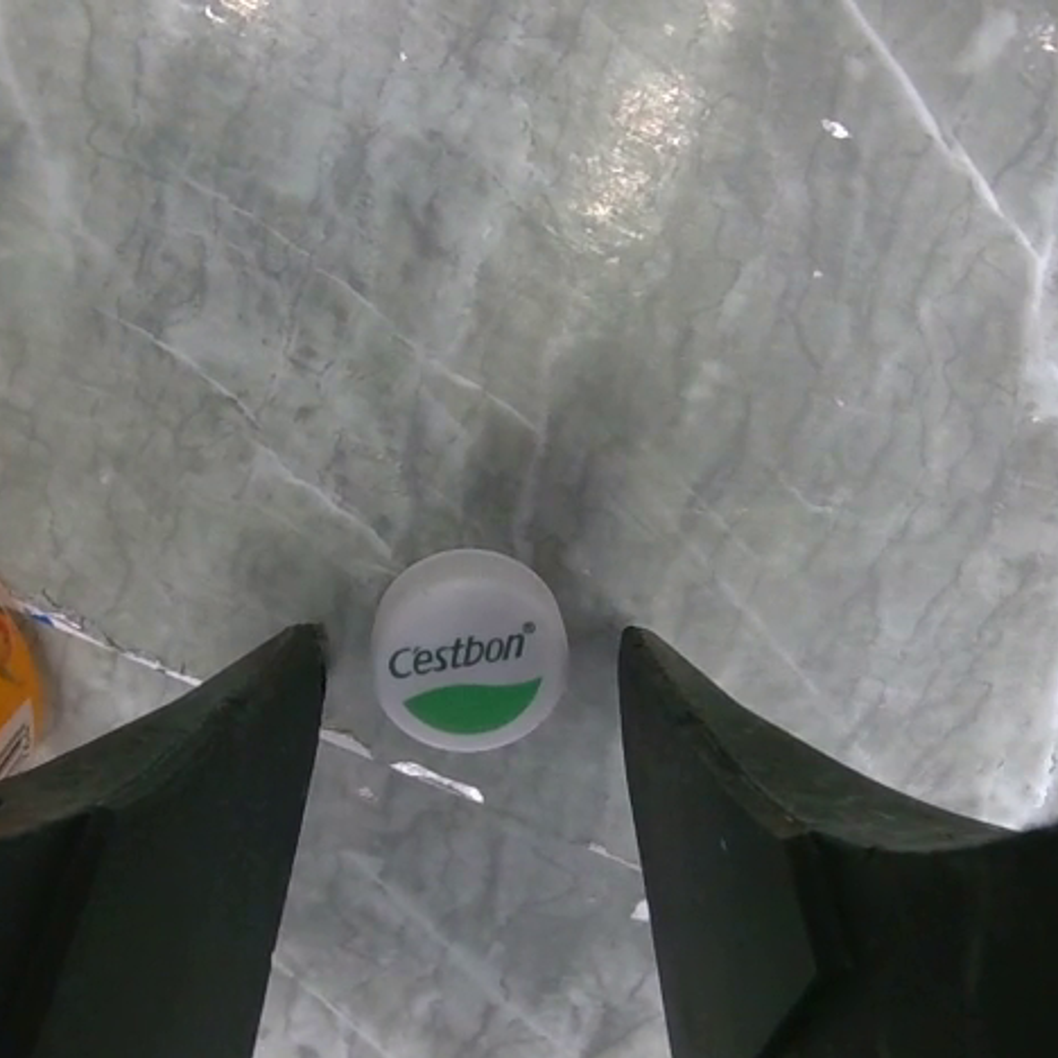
Teleop here, how wide is the white cap at (469, 638) so I can set the jaws?
3.1 centimeters.
